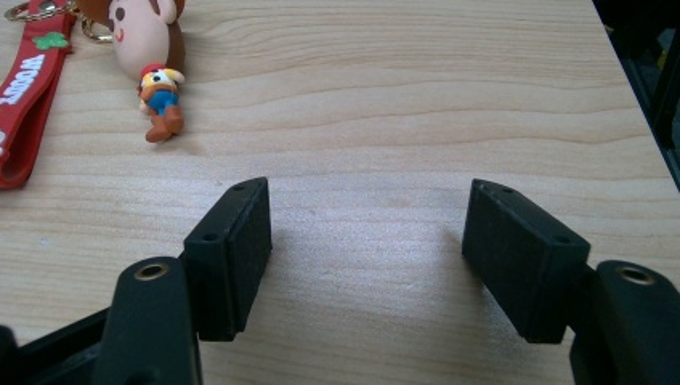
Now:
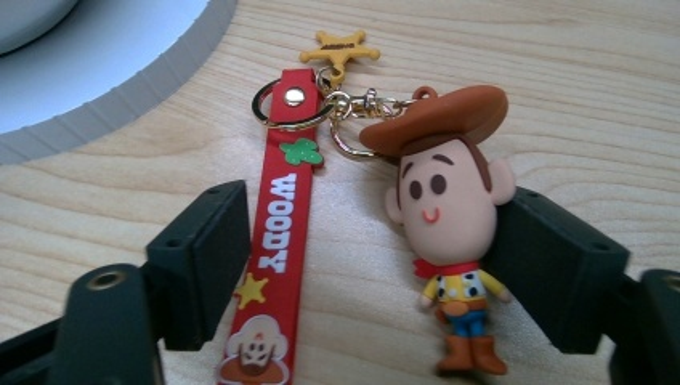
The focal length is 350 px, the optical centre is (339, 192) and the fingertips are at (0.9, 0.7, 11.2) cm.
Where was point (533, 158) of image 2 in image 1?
[234, 22]
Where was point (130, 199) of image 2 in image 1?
out of view
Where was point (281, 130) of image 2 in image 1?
[30, 27]
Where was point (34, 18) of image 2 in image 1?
out of view
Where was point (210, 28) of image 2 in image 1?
out of view
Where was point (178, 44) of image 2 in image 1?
out of view
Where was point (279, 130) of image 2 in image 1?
[29, 28]
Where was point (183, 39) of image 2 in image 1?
out of view
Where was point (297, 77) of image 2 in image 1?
out of view
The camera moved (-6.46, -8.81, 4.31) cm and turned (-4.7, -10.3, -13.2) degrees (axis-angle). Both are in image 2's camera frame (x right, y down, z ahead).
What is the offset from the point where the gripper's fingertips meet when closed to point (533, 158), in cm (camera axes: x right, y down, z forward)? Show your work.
Match in image 1: (234, 22)
Lens distortion: small
With the camera's turn undone = (234, 22) rotated by (4.7, 10.3, 13.2) degrees = (341, -23)
Shift in x = 341 − 533 = -192 px
Pixels from centre = 341 − 339 = 2 px
Depth = (focal length × move right − pixels from centre × move ahead) / shift = (350 × (-6.46) − 2 × 4.31) / (-192) = (-2261 − 8.62) / (-192) = -2269.62 / (-192) = 11.8 cm
Right of the camera = (x − centre x) × depth / focal length = (533 − 339) × 11.8 / 350 = 6.5 cm
Down from the camera = (y − centre y) × depth / focal length = (158 − 192) × 11.8 / 350 = -1.1 cm
Offset = (right, down, depth) − fingertips = (6.5, -1.1, 11.8) − (0.9, 0.7, 11.2) = (5.6, -1.8, 0.6) cm
Between the fingers? no
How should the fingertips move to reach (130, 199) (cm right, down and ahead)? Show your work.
Match in image 1: out of view, so can't triangulate
Depth ≈ 11.8 cm
Right of the camera = (x − centre x) × depth / focal length = (130 − 339) × 11.8 / 350 = -7.0 cm
Down from the camera = (y − centre y) × depth / focal length = (199 − 192) × 11.8 / 350 = 0.2 cm
Offset = (right, down, depth) − fingertips = (-7.0, 0.2, 11.8) − (0.9, 0.7, 11.2) = (-7.9, -0.5, 0.6) cm
Between the fingers? no
